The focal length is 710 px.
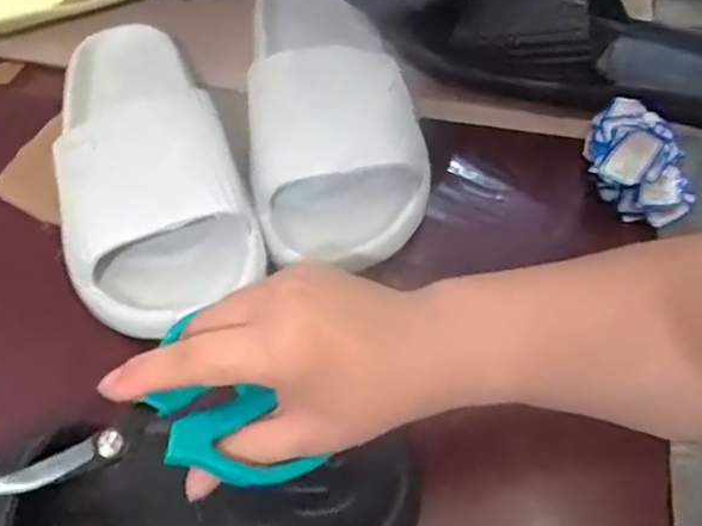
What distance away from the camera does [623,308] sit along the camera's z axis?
1.063ft

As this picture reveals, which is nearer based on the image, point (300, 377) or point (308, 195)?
point (300, 377)

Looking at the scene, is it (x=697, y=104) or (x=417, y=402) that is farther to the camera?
(x=697, y=104)

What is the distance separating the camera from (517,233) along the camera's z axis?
1.441 ft

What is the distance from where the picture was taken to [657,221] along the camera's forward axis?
424 mm

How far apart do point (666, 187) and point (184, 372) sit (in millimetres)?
307

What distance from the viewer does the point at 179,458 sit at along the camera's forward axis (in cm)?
27.9

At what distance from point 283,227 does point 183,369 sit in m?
0.163

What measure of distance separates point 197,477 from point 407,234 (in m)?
0.188

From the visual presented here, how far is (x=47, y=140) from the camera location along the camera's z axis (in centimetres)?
46.4

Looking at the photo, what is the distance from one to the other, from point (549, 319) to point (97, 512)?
221 mm

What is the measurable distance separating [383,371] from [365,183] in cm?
16.1

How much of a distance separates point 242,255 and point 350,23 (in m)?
0.225

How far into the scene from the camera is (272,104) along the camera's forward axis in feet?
1.374

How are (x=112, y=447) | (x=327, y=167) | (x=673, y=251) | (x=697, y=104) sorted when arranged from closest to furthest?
(x=112, y=447)
(x=673, y=251)
(x=327, y=167)
(x=697, y=104)

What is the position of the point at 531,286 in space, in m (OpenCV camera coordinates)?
(0.081, 0.010, 0.331)

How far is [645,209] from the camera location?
42.7cm

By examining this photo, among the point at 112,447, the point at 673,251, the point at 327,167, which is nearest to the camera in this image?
the point at 112,447

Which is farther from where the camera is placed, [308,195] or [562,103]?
[562,103]

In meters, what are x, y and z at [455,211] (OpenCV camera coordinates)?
(0.064, -0.032, 0.444)

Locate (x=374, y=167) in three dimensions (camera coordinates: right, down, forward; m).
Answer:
(0.013, -0.055, 0.408)

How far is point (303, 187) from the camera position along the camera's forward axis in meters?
0.411

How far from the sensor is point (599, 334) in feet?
1.044
